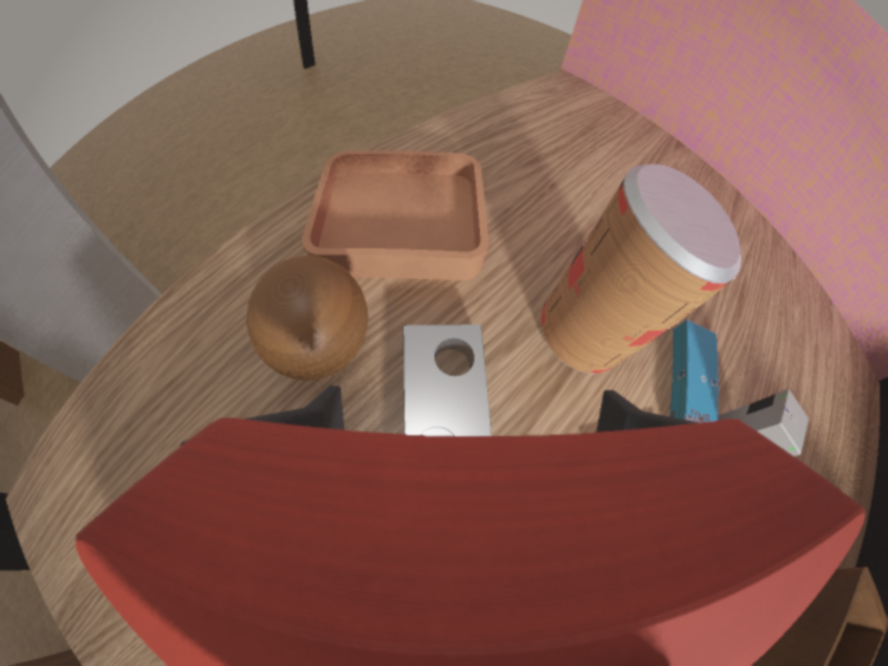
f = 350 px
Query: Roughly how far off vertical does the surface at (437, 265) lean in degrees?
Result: 0
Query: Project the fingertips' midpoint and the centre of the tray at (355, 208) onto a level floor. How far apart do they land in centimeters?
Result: 17
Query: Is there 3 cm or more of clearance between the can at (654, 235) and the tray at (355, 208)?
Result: Yes.
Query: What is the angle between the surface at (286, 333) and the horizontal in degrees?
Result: 38
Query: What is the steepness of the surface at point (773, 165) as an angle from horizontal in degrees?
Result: 90
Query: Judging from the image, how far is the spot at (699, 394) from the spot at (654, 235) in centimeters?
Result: 15
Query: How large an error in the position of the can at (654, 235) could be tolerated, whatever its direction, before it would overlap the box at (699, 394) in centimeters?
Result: 5
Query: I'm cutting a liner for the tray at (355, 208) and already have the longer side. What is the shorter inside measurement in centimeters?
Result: 10
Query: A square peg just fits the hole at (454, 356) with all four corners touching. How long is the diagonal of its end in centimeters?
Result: 2
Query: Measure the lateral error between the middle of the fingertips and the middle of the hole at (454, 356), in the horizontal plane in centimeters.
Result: 5
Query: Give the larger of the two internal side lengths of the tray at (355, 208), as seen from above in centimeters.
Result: 11
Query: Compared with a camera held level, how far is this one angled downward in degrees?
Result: 66
